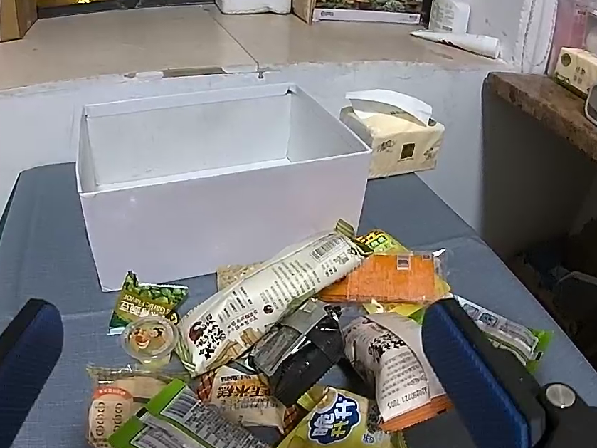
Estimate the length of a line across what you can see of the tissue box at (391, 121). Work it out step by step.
Physical size ≈ 12.0 cm
Edges: (387, 91), (400, 174)
Apparent size = √((400 − 387)² + (174 − 91)²) = 84 px
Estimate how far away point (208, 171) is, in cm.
60.6
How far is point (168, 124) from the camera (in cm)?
55.6
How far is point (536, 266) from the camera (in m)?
1.02
